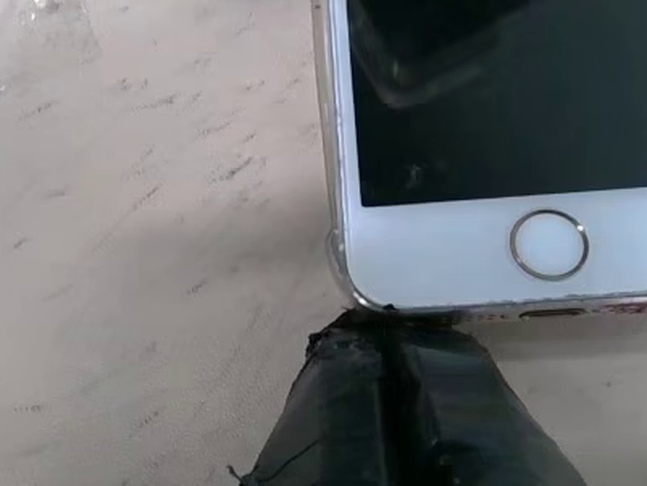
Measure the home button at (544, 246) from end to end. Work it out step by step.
Physical size ≈ 1.1 cm
Edge pixels: (510, 246), (588, 246)
Size in pixels = 588 - 510 = 78 px
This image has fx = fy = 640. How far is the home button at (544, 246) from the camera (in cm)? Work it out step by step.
Depth = focal length · physical size / size in pixels = 640 · 1.1 / 78 = 9.0 cm
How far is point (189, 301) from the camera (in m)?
0.107
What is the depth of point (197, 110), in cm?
11.7
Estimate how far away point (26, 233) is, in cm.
11.4
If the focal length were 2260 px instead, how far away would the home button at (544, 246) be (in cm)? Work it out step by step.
Depth = focal length · physical size / size in pixels = 2260 · 1.1 / 78 = 31.9 cm
